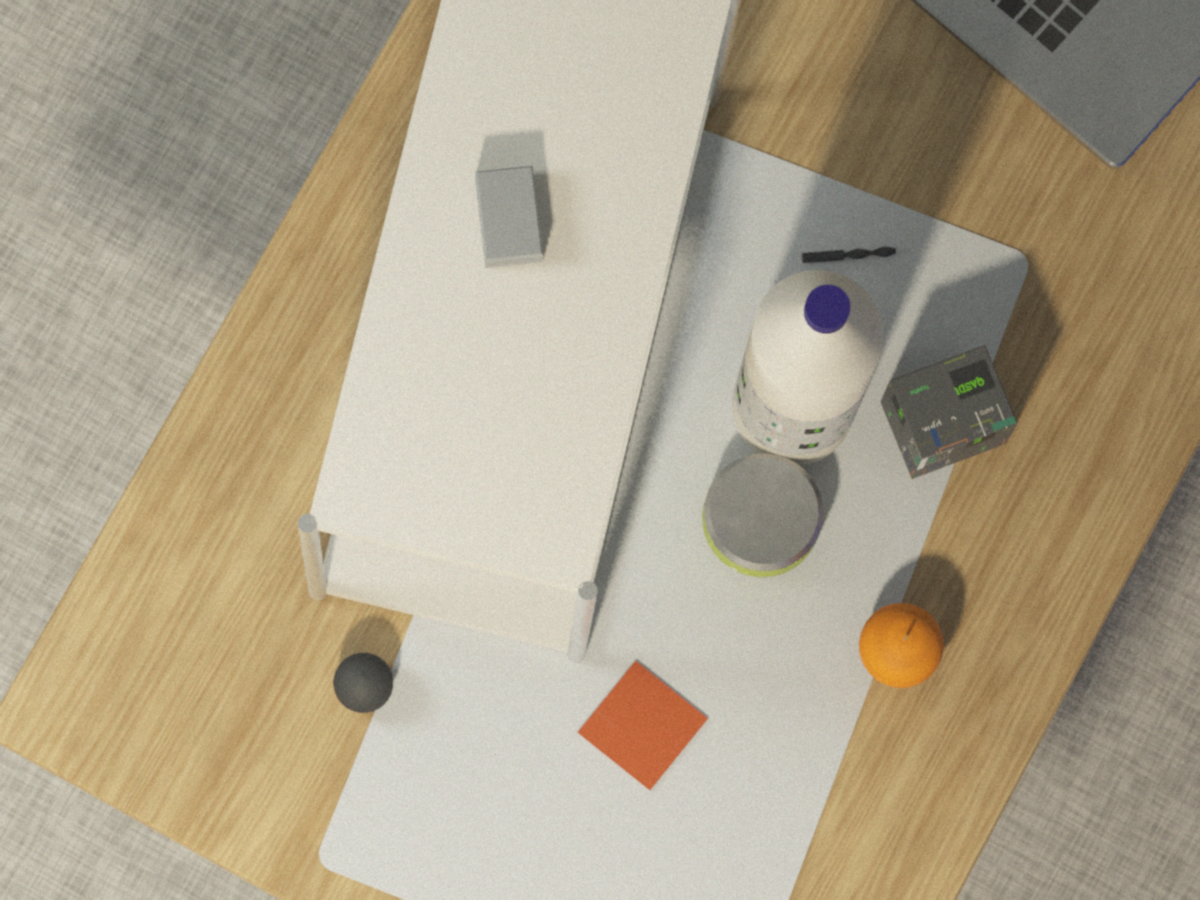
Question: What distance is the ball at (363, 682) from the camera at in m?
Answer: 3.26 metres.

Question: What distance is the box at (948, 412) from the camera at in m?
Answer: 3.28 metres.

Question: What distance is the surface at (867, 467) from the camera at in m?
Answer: 3.35 metres.

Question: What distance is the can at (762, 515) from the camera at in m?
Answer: 3.30 metres.

